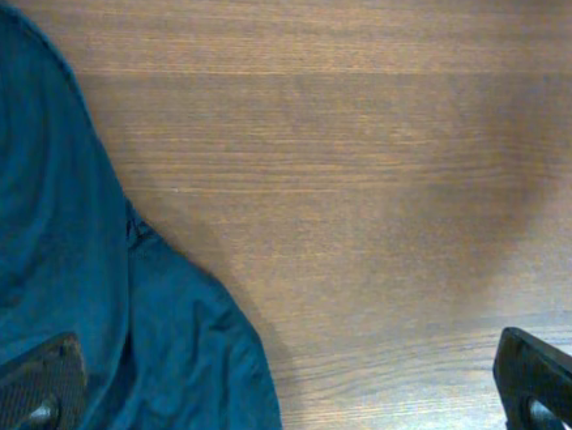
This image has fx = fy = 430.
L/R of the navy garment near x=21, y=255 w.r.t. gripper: Left.
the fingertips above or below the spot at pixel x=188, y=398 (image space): Above.
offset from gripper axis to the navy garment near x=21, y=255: 199 mm left / 98 mm down.
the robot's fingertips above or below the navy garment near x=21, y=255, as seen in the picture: Below.
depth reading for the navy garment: 308 mm.
